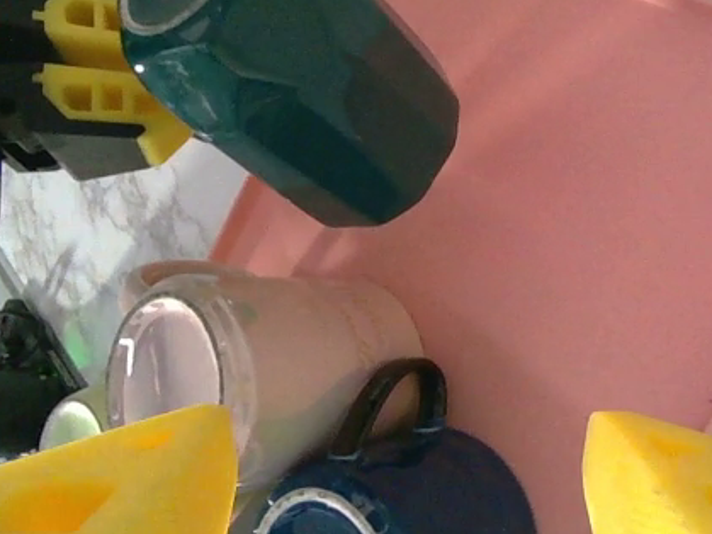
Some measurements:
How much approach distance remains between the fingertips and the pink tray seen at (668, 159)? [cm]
17.9 cm.

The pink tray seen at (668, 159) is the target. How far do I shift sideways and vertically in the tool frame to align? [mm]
Right 103 mm, down 31 mm.

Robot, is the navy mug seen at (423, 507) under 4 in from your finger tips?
No.

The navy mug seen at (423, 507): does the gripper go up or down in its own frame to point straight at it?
Down.

